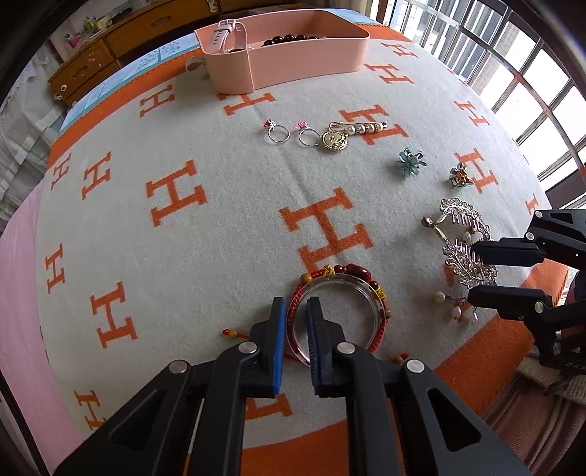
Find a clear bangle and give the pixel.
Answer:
(361,289)

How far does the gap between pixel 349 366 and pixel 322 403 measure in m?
0.067

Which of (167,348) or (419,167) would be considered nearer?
(167,348)

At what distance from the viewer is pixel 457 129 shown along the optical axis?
0.545 feet

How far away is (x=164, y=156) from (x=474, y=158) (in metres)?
0.291

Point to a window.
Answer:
[513, 73]

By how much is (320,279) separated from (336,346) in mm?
53

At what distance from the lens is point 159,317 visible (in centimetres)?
12.6

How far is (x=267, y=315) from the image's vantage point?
0.127 metres

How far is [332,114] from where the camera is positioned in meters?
0.165

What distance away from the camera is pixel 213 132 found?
6.35 inches

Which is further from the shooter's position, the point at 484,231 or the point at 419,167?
the point at 419,167

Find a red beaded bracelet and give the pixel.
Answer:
(353,272)

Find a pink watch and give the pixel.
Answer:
(230,29)

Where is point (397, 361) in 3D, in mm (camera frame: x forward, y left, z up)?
(117, -67, -71)

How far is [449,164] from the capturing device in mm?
153

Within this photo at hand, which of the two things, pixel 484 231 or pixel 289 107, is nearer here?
pixel 484 231

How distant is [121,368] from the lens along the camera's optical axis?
0.377 ft

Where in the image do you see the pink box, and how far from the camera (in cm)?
(289, 55), 14.6 cm

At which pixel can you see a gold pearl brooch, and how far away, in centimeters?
[349, 130], 15.4 centimeters

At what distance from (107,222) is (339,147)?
7.81 inches

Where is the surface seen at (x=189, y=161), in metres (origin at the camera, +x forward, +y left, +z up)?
(0.155, 0.080, 0.068)

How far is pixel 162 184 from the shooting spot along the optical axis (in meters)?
0.150
